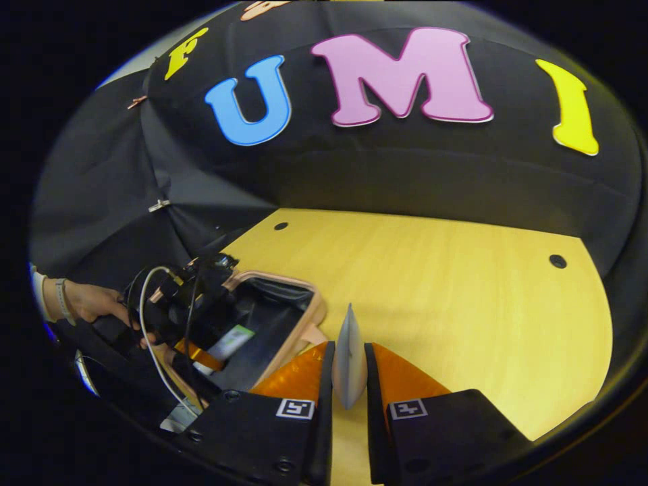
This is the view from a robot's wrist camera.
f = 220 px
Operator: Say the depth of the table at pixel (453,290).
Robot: 0.333 metres
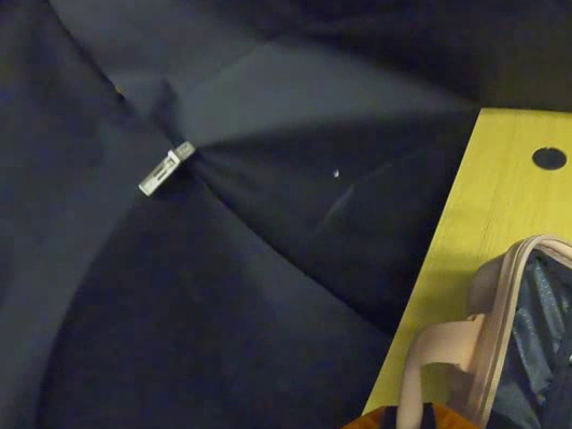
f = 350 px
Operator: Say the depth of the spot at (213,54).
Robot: 0.474 metres
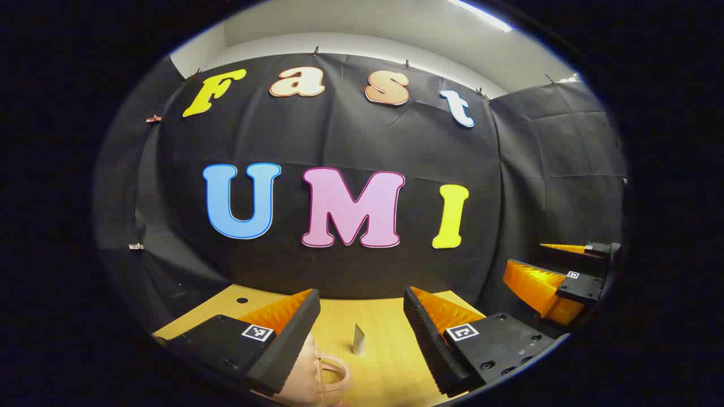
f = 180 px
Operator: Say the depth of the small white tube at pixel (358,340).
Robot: 0.355 metres
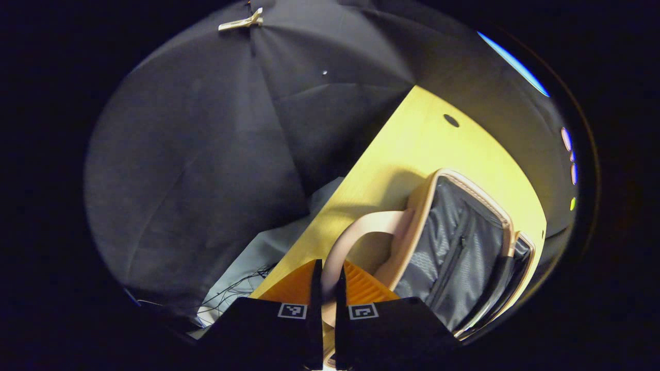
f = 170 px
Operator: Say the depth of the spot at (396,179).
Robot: 0.237 metres
